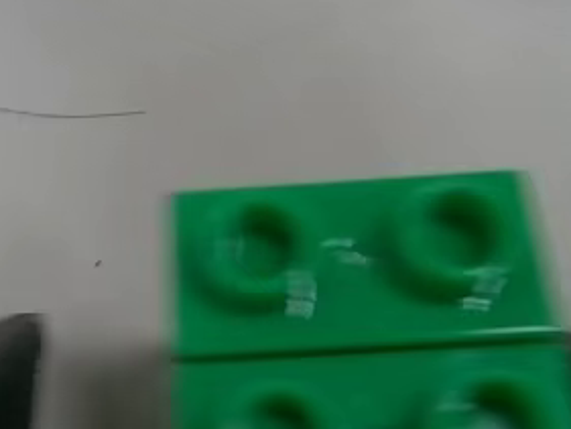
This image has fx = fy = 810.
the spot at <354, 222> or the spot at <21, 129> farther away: spot at <21, 129>
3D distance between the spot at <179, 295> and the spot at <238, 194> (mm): 12
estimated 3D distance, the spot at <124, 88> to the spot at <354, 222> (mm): 57
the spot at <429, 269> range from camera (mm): 77
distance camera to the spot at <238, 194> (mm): 81
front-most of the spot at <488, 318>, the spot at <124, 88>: spot at <488, 318>
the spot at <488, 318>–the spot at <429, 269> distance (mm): 7
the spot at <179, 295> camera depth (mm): 77
